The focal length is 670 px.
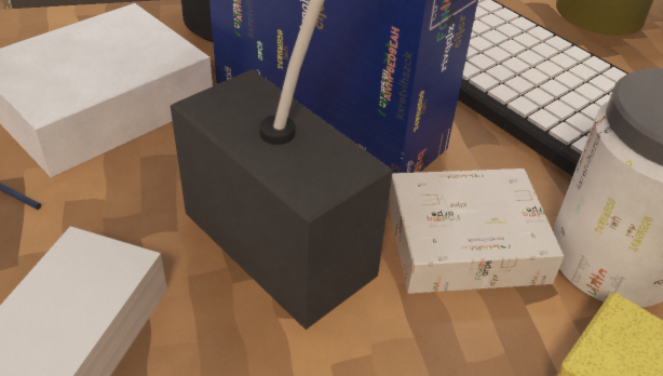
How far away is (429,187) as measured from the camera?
0.404 meters

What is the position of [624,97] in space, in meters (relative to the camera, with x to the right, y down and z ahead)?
(0.144, -0.044, 0.323)

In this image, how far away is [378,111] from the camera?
1.343 ft

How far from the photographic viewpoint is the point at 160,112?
0.467 m

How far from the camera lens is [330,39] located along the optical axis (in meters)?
0.404

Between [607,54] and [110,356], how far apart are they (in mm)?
465

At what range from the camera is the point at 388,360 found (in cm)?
34.9

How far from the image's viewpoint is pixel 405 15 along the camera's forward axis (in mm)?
356

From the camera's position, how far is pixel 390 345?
0.355m

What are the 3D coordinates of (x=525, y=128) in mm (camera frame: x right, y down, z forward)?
(138, -42, 471)

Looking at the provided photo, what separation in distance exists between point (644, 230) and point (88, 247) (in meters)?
0.282

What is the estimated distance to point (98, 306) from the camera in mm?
330

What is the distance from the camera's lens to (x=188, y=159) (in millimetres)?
372

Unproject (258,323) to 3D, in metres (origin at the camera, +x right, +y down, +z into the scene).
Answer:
(-0.038, 0.071, 0.362)
